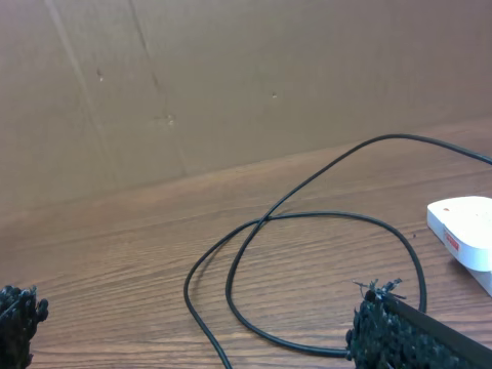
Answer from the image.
### Would a 8.9cm advance of the TCP along its approach vector fall short of the white power strip at 484,237? Reply YES or NO.
YES.

### Which way is the white power strip at 484,237 from the fingertips, left or right, and how far?
Right by 22.6cm.

